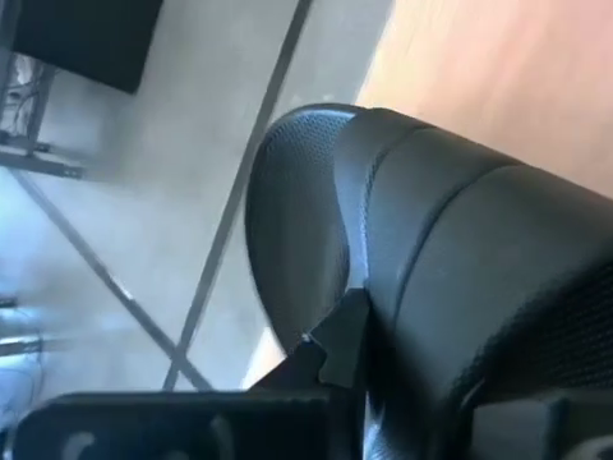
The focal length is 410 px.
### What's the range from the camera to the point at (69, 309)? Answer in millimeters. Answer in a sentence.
The estimated depth of the point at (69, 309) from the camera is 2653 mm.

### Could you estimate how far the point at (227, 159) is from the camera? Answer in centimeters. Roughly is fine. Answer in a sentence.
Looking through the camera, the point at (227, 159) is about 198 cm away.

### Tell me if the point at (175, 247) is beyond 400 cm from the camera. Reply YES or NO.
NO

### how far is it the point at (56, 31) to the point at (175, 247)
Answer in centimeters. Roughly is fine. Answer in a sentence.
The point at (56, 31) and the point at (175, 247) are 122 cm apart.

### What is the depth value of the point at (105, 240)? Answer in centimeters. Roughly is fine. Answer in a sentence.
The range from the camera to the point at (105, 240) is 254 cm.

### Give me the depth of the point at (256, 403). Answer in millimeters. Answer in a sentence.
The estimated depth of the point at (256, 403) from the camera is 35 mm.

